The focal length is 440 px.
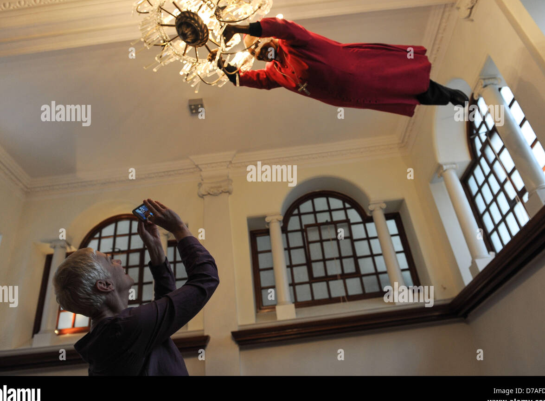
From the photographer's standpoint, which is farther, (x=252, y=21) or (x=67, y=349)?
(x=67, y=349)

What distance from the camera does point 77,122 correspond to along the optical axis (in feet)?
21.3

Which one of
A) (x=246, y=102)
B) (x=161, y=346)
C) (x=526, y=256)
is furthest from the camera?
(x=246, y=102)

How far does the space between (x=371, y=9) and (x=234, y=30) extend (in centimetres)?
270

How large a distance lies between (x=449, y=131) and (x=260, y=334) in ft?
12.7

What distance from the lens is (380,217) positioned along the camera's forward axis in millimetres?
6951

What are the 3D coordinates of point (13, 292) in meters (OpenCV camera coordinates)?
(-3.96, 1.41, 6.70)

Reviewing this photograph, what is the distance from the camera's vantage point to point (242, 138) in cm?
728

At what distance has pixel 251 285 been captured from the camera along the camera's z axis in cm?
649

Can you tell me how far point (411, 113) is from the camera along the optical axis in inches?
131

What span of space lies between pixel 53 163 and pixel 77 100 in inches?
65.0

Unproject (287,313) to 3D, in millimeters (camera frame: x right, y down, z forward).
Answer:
(216, 1603, 6204)

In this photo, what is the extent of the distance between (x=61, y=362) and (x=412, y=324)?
4715mm

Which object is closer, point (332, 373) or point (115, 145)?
point (332, 373)

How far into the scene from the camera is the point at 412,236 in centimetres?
697

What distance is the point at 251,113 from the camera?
268 inches

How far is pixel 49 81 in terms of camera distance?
582cm

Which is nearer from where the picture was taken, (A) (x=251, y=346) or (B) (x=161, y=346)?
(B) (x=161, y=346)

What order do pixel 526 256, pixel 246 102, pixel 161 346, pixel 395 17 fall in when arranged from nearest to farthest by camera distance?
1. pixel 161 346
2. pixel 526 256
3. pixel 395 17
4. pixel 246 102

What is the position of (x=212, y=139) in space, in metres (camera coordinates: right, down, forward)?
(-0.99, -1.00, 7.24)

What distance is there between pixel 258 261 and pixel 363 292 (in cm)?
174

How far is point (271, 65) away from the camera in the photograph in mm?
3505

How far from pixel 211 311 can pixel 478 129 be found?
4.42m
